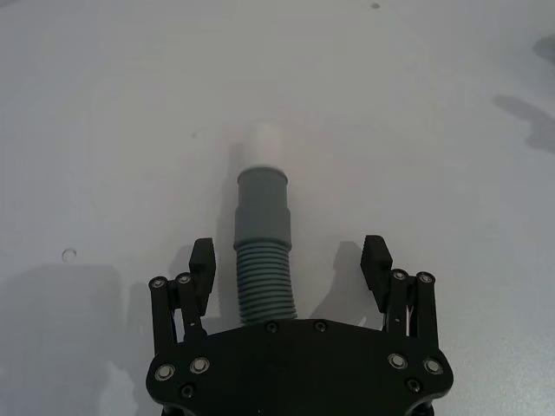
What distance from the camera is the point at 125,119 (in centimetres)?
19.8

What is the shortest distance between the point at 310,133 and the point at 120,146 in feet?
0.350

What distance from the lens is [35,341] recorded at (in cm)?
15.4

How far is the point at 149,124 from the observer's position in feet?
0.647

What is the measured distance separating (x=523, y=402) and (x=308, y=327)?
0.104 meters

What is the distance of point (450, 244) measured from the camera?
0.537ft

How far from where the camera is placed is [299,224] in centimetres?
16.6

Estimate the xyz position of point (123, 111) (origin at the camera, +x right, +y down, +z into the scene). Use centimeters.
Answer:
(-9.0, -5.8, 20.0)

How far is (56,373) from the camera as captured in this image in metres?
0.150

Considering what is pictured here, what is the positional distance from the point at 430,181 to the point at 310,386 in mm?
126

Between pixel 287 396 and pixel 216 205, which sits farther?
pixel 216 205

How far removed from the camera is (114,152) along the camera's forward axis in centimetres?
19.0

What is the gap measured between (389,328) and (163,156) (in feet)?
0.471

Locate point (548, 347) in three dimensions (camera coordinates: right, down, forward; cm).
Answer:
(12.0, 6.1, 14.9)

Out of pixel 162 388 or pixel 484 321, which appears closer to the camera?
pixel 162 388

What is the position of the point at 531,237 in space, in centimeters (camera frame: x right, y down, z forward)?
(12.7, 1.4, 16.8)

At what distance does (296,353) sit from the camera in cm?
10.5

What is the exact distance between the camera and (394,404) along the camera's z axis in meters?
0.093

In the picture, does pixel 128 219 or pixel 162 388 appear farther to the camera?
pixel 128 219

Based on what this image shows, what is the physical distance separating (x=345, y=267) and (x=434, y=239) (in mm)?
46
